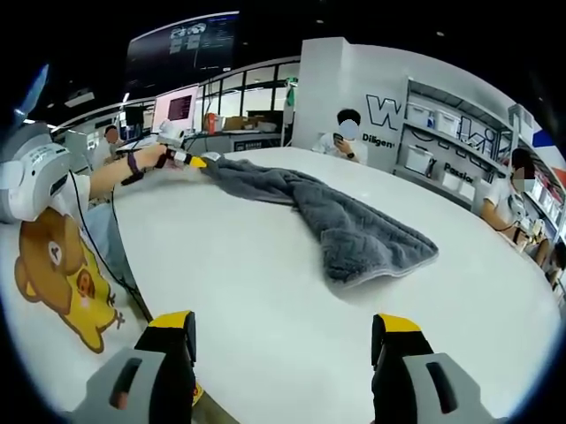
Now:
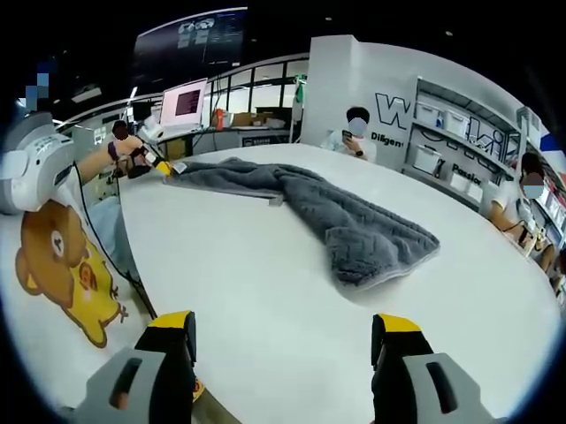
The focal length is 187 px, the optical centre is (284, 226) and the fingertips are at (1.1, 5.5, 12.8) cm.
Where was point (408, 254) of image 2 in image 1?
[402, 259]
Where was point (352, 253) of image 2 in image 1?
[342, 252]
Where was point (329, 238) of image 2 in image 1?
[323, 238]
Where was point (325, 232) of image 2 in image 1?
[321, 234]
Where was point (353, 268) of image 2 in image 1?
[342, 266]
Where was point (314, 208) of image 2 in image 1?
[314, 210]
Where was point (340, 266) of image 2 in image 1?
[329, 264]
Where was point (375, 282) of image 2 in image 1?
[362, 279]
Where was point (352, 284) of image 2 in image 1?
[340, 281]
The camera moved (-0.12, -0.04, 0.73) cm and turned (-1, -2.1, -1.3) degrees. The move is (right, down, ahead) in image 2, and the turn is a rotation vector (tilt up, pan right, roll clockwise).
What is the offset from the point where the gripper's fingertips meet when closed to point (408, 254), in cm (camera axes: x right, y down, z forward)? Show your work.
Same point in image 1: (402, 259)
Lens distortion: too large to triangulate
Depth by eye ≈ 26.6 cm
Right of the camera ≈ 21.0 cm
Down from the camera ≈ 4.8 cm
Offset = (right, down, depth) - fingertips = (21.0, 4.8, 26.6) - (1.1, 5.5, 12.8) = (19.9, -0.7, 13.8) cm
If I closed now, would that point be between the fingertips? no
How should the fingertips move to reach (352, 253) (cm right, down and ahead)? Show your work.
Same point in image 1: (342, 252)
Lens distortion: small
Without the rotation = (342, 252) rotated by (1, 2.1, 1.3) degrees = (349, 250)
Shift in x = 349 - 352 = -3 px, too small to triangulate
Depth by eye ≈ 21.8 cm
Right of the camera ≈ 8.3 cm
Down from the camera ≈ 3.4 cm
Offset = (right, down, depth) - fingertips = (8.3, 3.4, 21.8) - (1.1, 5.5, 12.8) = (7.2, -2.1, 9.0) cm
If I closed now, would that point be between the fingertips? no
